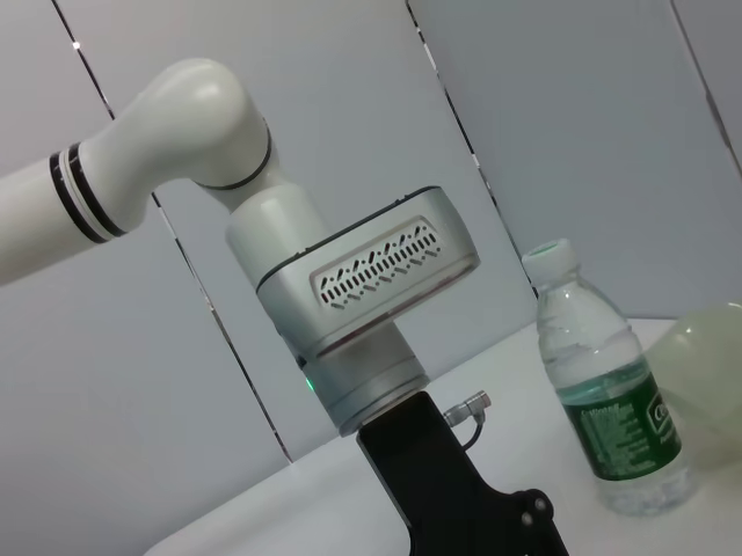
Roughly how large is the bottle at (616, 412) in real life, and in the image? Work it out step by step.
Actual size ≈ 18.0 cm
Opposite edges: (544, 244), (659, 512)
Apparent size = √((659 - 544)² + (512 - 244)²) = 292 px
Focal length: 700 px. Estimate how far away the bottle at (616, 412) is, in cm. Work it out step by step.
Depth = focal length × actual size / apparent size = 700 × 18.0 / 292 = 43.2 cm
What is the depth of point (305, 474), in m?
0.801
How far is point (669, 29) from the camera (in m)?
0.592
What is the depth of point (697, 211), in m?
0.656
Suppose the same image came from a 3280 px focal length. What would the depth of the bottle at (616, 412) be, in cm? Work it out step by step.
Depth = focal length × actual size / apparent size = 3280 × 18.0 / 292 = 202.2 cm
